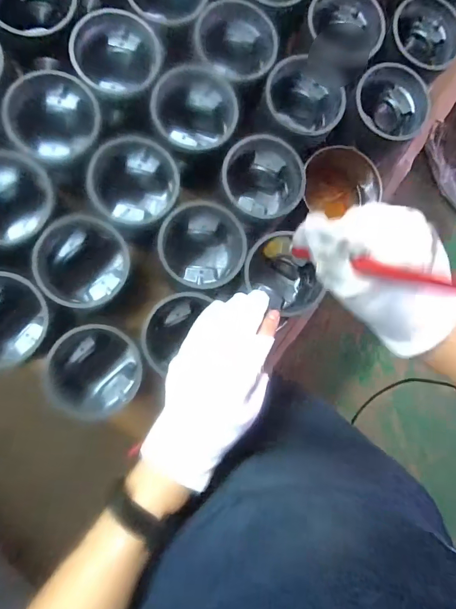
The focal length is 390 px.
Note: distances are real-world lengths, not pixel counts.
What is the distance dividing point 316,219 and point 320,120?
27.8 cm

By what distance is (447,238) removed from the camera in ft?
5.417

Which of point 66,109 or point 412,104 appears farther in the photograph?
point 412,104

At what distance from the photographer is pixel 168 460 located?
1.178 ft

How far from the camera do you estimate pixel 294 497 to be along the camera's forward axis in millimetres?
328

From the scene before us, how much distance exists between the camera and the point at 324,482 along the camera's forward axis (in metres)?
0.360

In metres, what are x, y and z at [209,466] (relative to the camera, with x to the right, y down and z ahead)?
(-0.017, 0.146, 0.349)

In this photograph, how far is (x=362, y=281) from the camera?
10.64 inches

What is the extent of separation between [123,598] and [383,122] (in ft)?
1.918

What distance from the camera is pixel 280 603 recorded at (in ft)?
0.718

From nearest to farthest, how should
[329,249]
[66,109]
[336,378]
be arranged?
[329,249] → [66,109] → [336,378]

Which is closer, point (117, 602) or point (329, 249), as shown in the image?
point (329, 249)

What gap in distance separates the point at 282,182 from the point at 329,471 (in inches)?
12.96

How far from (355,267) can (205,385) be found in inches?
7.12

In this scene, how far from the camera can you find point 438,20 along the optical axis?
1.575ft

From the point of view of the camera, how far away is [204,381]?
37.2 cm

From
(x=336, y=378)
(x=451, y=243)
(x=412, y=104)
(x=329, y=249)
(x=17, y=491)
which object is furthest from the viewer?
(x=451, y=243)

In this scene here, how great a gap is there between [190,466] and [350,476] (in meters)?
0.166

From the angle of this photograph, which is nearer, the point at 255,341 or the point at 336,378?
the point at 255,341

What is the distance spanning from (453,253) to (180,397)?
1714 mm

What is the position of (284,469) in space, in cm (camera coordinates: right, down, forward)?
(5.5, 16.2, 38.1)

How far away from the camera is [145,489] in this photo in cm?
34.7

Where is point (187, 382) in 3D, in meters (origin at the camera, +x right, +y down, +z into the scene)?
(-0.039, 0.076, 0.377)
